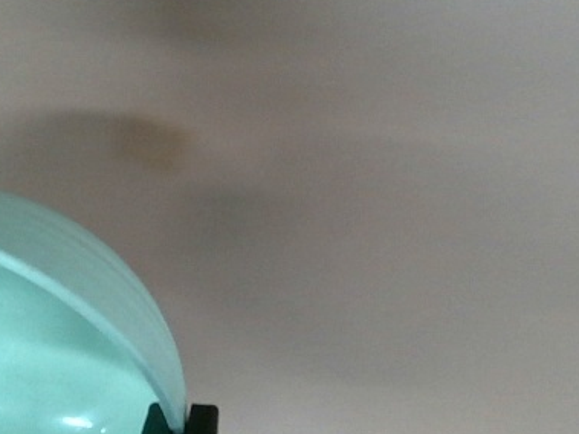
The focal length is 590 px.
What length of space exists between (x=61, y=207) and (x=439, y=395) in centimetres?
21.5

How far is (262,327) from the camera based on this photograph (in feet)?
0.98

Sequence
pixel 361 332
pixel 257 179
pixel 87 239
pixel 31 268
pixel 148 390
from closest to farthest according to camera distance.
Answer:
1. pixel 31 268
2. pixel 87 239
3. pixel 148 390
4. pixel 257 179
5. pixel 361 332

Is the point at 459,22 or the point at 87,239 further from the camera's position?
the point at 459,22

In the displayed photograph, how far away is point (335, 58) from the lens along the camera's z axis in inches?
9.30

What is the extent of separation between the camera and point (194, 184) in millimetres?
261

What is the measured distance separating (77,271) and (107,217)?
0.14 meters

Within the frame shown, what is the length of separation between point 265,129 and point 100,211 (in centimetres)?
8.6

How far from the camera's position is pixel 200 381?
1.033 ft

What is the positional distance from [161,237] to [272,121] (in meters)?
0.08

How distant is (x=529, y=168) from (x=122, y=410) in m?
0.19

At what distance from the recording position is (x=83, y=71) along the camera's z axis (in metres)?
0.24

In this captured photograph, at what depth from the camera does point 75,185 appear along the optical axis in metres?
0.26

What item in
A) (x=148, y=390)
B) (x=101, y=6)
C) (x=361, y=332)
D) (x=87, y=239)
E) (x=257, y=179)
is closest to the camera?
(x=87, y=239)

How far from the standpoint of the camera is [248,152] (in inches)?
10.00

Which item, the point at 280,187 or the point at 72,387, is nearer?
the point at 72,387

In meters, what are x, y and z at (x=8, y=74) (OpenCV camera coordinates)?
(-0.117, -0.060, 0.236)

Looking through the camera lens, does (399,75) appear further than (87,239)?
Yes

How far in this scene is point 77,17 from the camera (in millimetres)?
226

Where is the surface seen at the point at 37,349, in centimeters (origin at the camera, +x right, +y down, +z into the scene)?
(-8.2, 4.3, 18.3)

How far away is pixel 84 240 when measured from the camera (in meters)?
0.15

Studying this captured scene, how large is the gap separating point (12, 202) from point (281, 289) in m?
0.16

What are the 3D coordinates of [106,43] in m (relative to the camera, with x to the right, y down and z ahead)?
(-0.074, -0.070, 0.232)
